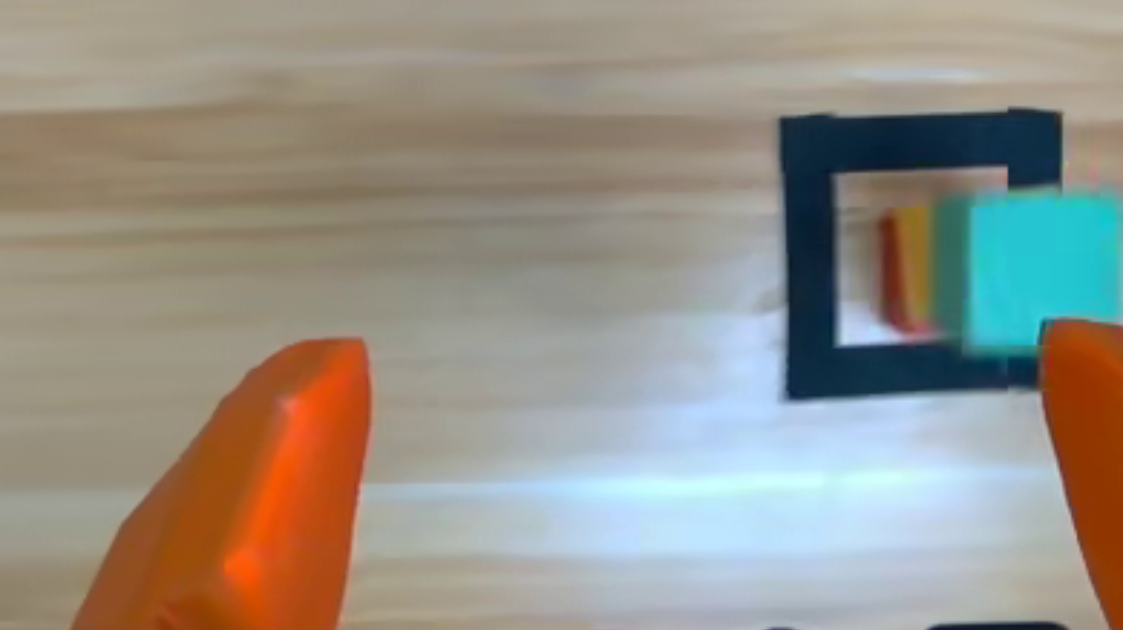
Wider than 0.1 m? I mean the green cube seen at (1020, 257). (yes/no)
No
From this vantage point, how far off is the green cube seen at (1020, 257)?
Roughly 0.319 m from the viewpoint.
